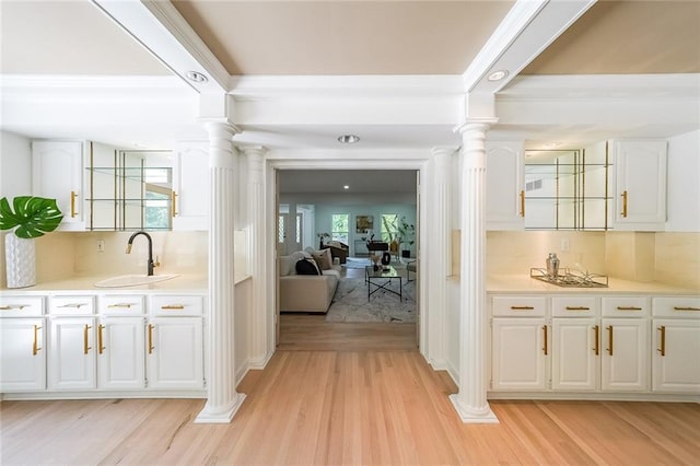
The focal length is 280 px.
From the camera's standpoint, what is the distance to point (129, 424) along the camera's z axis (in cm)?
203

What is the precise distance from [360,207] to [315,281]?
8131 millimetres

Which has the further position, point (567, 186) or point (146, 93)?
point (567, 186)

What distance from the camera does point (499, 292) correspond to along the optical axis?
2268mm

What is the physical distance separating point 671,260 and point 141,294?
462cm

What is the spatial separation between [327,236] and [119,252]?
9.21 metres

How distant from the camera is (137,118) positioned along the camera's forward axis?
85.2 inches

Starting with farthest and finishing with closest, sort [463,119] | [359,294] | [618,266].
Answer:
[359,294]
[618,266]
[463,119]

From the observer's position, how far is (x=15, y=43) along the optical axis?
5.47 ft

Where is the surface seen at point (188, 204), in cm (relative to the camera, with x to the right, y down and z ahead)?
(-146, -26, 254)

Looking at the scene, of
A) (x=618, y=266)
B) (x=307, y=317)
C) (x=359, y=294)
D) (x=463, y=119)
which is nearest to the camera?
(x=463, y=119)

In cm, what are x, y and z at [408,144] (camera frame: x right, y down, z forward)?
(57, -86, 274)

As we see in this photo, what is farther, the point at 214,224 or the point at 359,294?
the point at 359,294

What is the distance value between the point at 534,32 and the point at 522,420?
2.51m

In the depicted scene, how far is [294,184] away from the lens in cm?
737

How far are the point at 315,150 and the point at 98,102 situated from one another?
1748 millimetres

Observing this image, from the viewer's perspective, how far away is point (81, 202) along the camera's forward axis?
8.34 ft

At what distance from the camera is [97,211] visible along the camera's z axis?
2.62 meters

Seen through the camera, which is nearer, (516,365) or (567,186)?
(516,365)

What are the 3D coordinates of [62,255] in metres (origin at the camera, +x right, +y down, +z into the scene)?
(-2.84, 0.22, 2.77)

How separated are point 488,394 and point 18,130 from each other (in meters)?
4.42

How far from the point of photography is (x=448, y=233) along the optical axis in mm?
2852

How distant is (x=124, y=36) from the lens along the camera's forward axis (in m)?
1.61
